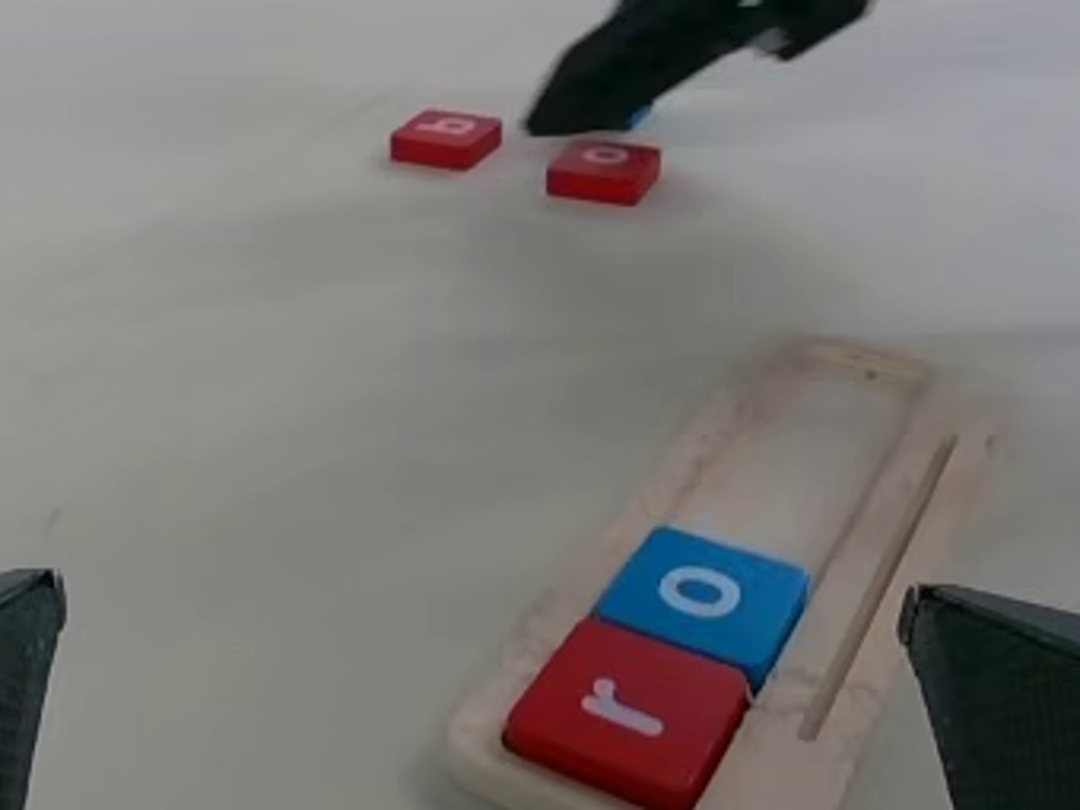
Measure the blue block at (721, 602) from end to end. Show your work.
True span ≈ 2.9 cm
Opposite edges: (630, 559), (788, 635)
Span in pixels = √((788 − 630)² + (635 − 559)²) = 175 px
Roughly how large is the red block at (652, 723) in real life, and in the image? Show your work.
True span ≈ 3.0 cm
Opposite edges: (539, 675), (720, 752)
Span in pixels = √((720 − 539)² + (752 − 675)²) = 197 px
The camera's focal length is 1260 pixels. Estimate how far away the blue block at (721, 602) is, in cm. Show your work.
Depth = focal length × true span ÷ span in pixels = 1260 × 2.9 ÷ 175 = 20.9 cm
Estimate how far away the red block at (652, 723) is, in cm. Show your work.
Depth = focal length × true span ÷ span in pixels = 1260 × 3.0 ÷ 197 = 19.2 cm
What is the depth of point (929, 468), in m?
0.250
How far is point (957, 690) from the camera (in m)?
0.095
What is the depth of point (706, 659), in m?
0.198
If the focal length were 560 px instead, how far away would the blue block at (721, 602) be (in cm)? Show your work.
Depth = focal length × true span ÷ span in pixels = 560 × 2.9 ÷ 175 = 9.3 cm
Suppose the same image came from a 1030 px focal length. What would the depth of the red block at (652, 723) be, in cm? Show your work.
Depth = focal length × true span ÷ span in pixels = 1030 × 3.0 ÷ 197 = 15.7 cm
